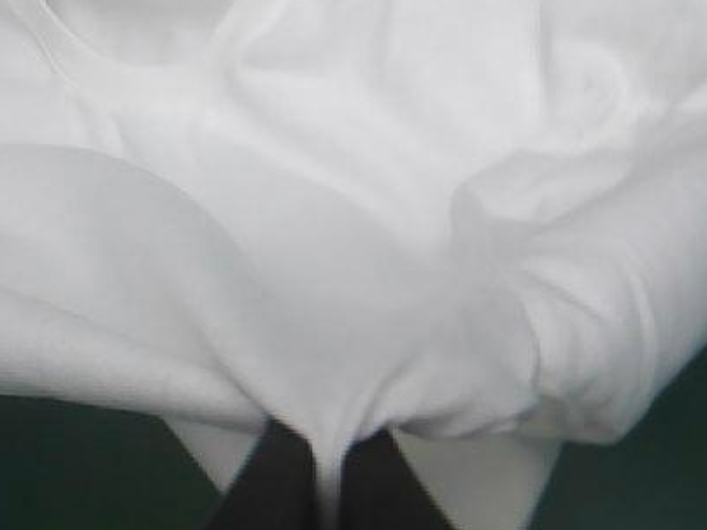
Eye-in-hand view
(1) am i right that the surface at <257, 527> is further from camera than the surface at <539, 527>
(yes/no)
Solution: no
(2) Let me know the depth of the surface at <581, 513>.
Solution: The depth of the surface at <581, 513> is 28.3 cm.
(3) Please give distance of the surface at <432, 151> from the surface at <581, 513>.
Solution: Between the surface at <432, 151> and the surface at <581, 513>, the distance is 12.4 cm.
